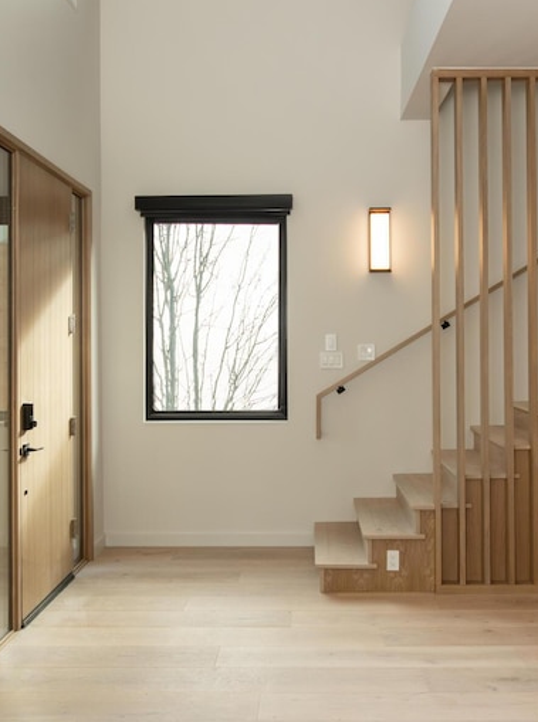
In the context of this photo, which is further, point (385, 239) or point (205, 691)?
point (385, 239)

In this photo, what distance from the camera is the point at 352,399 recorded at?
5.99 metres

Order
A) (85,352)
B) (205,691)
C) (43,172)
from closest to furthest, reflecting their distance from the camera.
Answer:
(205,691), (43,172), (85,352)

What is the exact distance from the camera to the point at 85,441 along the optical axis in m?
5.74

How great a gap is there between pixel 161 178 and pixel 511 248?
2.26 meters

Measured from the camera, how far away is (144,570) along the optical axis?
5565 millimetres

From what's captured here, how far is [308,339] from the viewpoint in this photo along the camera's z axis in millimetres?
5993

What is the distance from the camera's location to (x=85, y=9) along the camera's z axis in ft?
18.4

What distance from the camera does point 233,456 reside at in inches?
238

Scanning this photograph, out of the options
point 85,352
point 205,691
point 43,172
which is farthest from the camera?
point 85,352

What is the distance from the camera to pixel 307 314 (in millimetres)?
5991

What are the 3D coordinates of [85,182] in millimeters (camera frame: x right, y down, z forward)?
(-1094, -1070, 5633)

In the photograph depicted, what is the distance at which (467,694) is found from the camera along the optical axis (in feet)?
12.2

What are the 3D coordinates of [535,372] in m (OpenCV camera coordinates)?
(1.37, 0.06, 4.82)

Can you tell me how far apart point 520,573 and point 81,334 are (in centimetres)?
283

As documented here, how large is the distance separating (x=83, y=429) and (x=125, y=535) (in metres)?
0.81

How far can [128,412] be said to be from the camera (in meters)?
6.09

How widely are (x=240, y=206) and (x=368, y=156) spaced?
2.87 ft

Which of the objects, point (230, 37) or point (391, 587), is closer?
point (391, 587)

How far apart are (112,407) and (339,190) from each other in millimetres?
1994

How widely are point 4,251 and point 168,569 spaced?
224 cm

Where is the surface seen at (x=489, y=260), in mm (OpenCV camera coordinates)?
(1372, -628, 5824)

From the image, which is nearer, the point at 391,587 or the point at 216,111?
the point at 391,587
